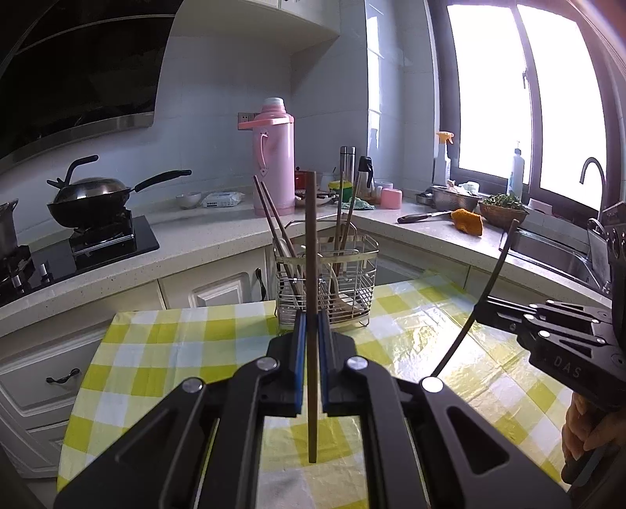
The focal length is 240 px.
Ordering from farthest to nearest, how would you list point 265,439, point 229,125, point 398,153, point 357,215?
point 398,153 > point 229,125 > point 357,215 > point 265,439

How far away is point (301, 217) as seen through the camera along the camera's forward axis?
0.711 meters

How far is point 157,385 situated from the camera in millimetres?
259

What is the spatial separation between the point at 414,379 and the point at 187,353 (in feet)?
1.144

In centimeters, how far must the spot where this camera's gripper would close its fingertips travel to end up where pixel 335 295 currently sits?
25.5

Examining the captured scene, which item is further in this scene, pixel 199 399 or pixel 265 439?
pixel 265 439

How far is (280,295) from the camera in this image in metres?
0.360

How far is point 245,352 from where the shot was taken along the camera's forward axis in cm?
34.6

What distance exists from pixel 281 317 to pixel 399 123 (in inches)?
43.83

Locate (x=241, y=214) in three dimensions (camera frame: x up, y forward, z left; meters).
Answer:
(0.140, 0.752, 0.230)

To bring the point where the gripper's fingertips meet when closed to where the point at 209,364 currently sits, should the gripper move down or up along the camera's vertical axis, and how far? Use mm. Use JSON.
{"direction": "down", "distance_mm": 126}

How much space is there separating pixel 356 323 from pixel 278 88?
4.067ft

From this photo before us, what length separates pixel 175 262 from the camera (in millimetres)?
451

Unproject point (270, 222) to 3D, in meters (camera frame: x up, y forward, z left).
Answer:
(0.054, 0.362, 0.063)

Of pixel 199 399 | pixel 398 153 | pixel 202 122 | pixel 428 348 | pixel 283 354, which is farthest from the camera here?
pixel 398 153

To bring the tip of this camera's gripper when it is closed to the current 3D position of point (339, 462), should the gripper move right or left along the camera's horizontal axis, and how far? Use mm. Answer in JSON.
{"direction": "right", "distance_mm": 30}

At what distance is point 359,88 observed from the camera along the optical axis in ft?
2.709

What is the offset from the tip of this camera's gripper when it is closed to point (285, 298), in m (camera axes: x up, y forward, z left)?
(-0.028, 0.233, 0.040)

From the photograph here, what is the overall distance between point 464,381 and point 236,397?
0.359m

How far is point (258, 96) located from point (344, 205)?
76.4cm

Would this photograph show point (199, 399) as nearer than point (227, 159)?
Yes

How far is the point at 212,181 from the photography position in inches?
40.34

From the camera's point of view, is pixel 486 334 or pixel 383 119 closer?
pixel 486 334

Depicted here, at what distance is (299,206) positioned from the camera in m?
0.827

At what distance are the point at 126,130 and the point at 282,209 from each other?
2.497ft

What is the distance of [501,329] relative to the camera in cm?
12.7

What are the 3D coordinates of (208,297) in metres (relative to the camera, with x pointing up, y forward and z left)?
(-0.101, 0.567, 0.262)
